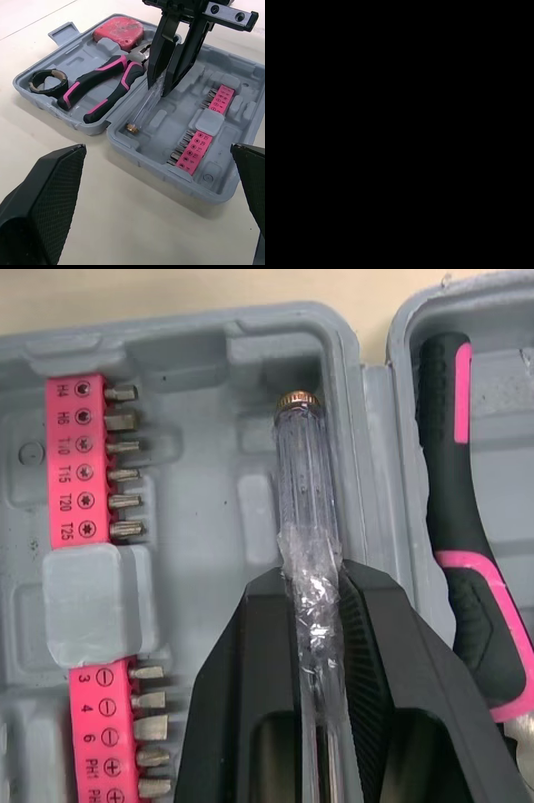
Q1. Depth reading at the surface at x=246, y=188?
[A] 2 inches
[B] 3 inches
[C] 14 inches
[D] 7 inches
A1. B

Q2. Depth reading at the surface at x=56, y=227, in inches? Roughly is fine.
A2. 3 inches.

Q3. Depth reading at the surface at x=122, y=238?
[A] 2 inches
[B] 7 inches
[C] 4 inches
[D] 11 inches
A3. B

Q4. Depth reading at the open tool case at x=242, y=72?
[A] 19 inches
[B] 6 inches
[C] 11 inches
A4. C

Q5. Depth reading at the surface at x=46, y=61?
[A] 11 inches
[B] 16 inches
A5. A

Q6. Depth reading at the surface at x=174, y=121?
[A] 9 inches
[B] 17 inches
A6. A

Q7. How distant is the surface at x=54, y=184 from the open tool case at x=242, y=72?
[A] 17 inches
[B] 11 inches
A7. B

Q8. how far the surface at x=246, y=188 from the surface at x=174, y=121
[A] 3 inches
[B] 11 inches
[C] 5 inches
[D] 1 inch
A8. C

